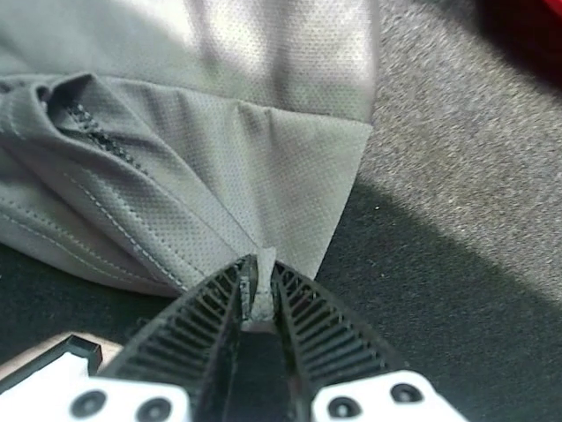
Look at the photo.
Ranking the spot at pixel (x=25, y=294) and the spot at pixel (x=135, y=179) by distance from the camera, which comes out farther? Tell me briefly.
The farther one is the spot at pixel (x=25, y=294).
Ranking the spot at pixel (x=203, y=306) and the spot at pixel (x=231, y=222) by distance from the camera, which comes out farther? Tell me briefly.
The farther one is the spot at pixel (x=231, y=222).
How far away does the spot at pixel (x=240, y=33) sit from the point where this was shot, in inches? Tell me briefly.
About 5.6 in from the camera.
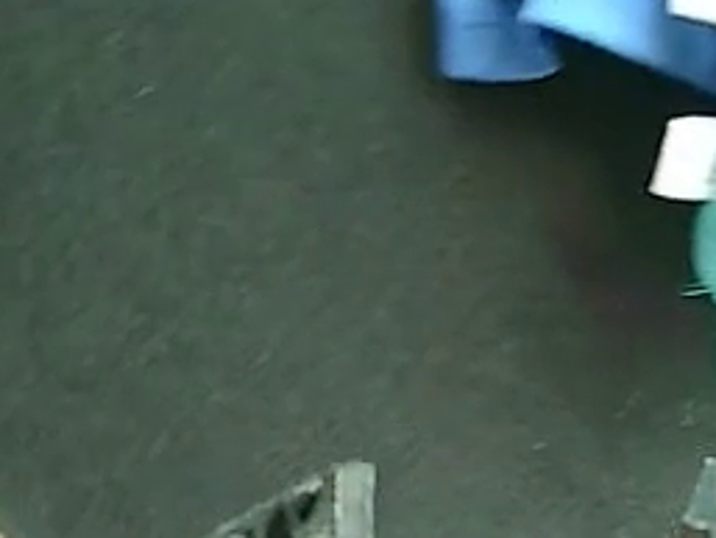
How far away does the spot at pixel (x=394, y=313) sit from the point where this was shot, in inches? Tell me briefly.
About 9.6 in from the camera.
